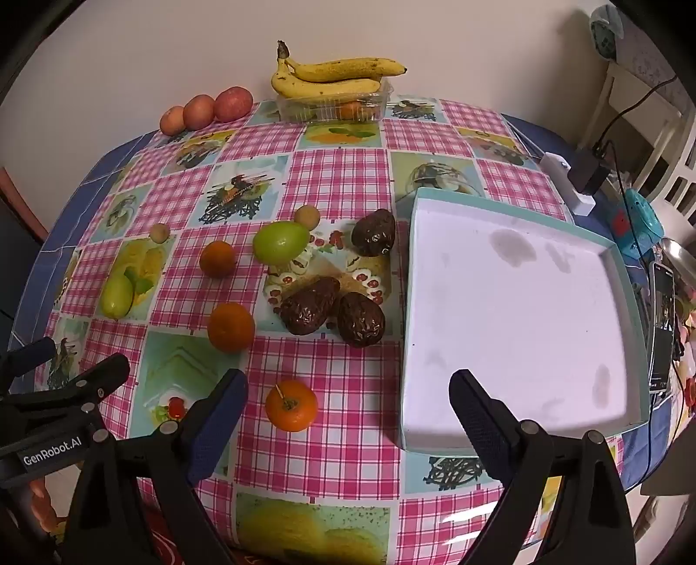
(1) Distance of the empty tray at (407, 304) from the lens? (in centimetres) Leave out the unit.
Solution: 18.0
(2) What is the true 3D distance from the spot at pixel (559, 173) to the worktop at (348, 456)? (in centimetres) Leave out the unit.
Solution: 44.8
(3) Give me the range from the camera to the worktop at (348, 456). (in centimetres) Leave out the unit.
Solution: 16.3
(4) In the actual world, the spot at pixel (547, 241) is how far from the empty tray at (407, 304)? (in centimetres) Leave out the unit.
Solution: 21.0
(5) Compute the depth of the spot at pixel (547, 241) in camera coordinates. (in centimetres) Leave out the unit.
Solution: 23.7
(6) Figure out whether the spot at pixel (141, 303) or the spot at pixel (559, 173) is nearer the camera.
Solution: spot at pixel (141, 303)
